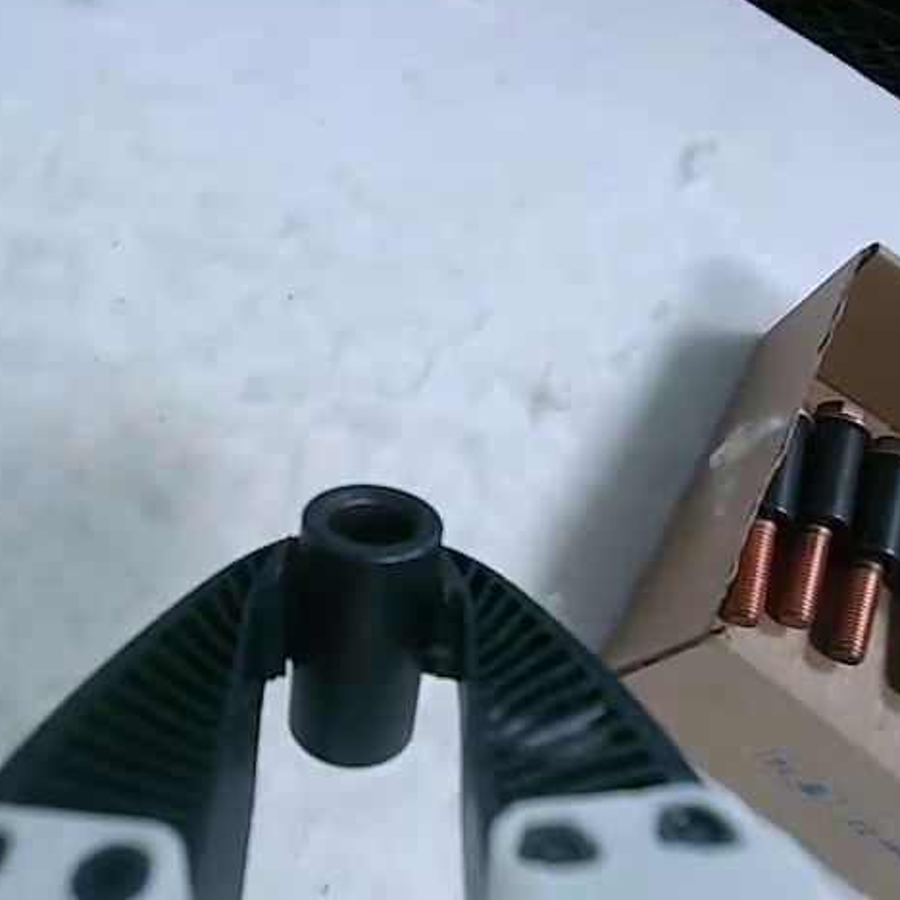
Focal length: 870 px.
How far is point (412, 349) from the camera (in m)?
0.253
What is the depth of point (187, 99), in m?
0.275
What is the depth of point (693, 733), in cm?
20.6
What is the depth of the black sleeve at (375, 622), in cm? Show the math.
True size ≈ 4.1 cm
Edges: (375, 487), (375, 764)
Size in the image = 764 - 487 = 277 px
Depth = focal length · true size / size in the image = 870 · 4.1 / 277 = 12.9 cm
